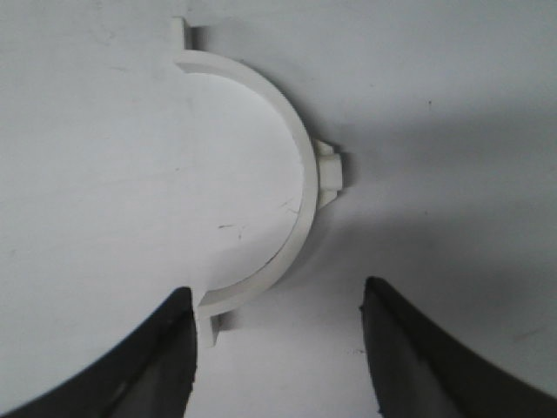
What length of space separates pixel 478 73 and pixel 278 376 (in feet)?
0.61

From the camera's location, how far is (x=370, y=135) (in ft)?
0.72

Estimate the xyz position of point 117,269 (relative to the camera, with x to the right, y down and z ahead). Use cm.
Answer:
(-8.2, 3.7, 22.3)

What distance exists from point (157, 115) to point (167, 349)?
0.16m

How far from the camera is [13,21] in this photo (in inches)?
8.57

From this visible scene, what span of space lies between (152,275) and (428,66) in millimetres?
176

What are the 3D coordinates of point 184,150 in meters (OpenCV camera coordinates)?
(-0.047, -0.025, 0.220)

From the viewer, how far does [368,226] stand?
221 millimetres

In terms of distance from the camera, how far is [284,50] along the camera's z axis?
217 millimetres

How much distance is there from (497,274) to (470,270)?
1.4 centimetres

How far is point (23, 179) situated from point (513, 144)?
0.819 feet

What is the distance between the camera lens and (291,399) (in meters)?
0.23

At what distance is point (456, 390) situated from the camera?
0.217ft

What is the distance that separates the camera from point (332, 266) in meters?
0.22

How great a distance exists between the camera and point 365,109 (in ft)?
0.71

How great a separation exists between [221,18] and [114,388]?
0.19m

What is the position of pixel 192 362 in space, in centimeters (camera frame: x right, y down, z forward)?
(-2.1, 4.1, 10.7)

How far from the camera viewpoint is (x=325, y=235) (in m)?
0.22
